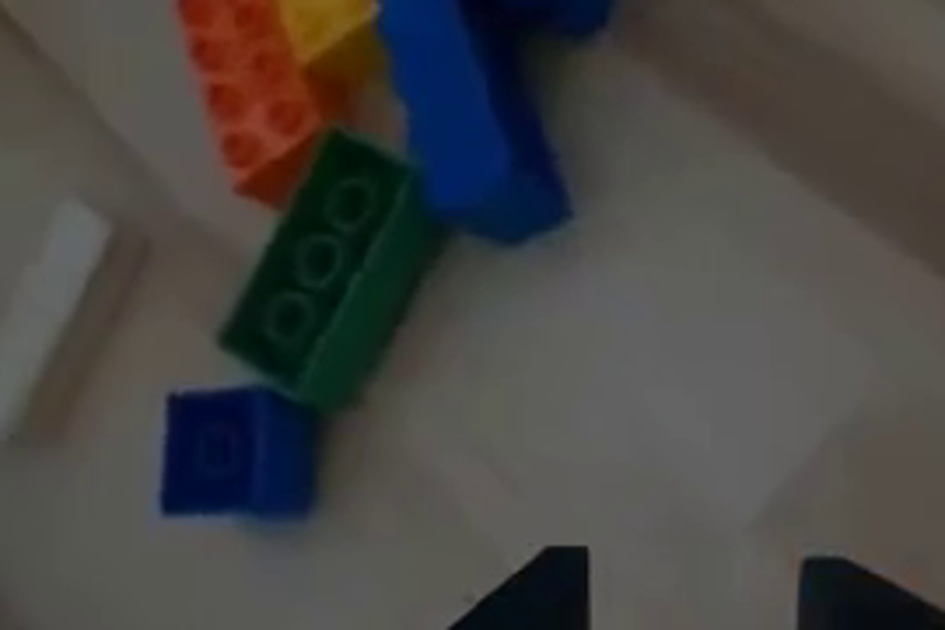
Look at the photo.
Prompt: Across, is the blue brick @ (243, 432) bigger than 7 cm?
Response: Nope.

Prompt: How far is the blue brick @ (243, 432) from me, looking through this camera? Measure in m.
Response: 0.280 m.

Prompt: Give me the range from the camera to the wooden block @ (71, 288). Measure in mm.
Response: 325 mm.

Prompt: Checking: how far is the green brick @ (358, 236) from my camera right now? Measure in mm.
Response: 278 mm.

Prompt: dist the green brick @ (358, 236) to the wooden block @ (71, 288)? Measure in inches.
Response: 4.1 in.

